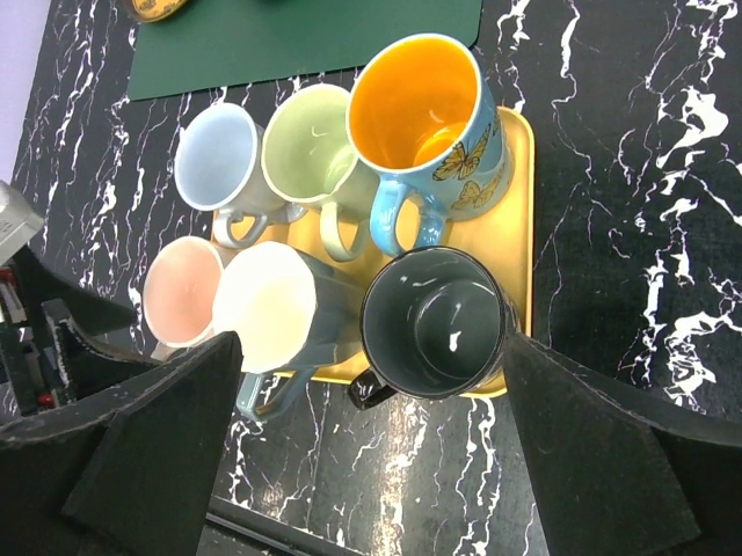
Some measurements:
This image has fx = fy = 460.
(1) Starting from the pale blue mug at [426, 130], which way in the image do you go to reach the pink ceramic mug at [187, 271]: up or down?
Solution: down
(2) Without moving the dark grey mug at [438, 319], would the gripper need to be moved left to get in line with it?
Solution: No.
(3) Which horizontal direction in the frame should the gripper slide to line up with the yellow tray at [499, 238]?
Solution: right
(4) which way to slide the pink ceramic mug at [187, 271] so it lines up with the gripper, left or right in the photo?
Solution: right
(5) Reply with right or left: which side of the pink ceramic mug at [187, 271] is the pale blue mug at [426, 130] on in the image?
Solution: right
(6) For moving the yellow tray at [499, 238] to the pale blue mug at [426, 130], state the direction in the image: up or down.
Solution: up
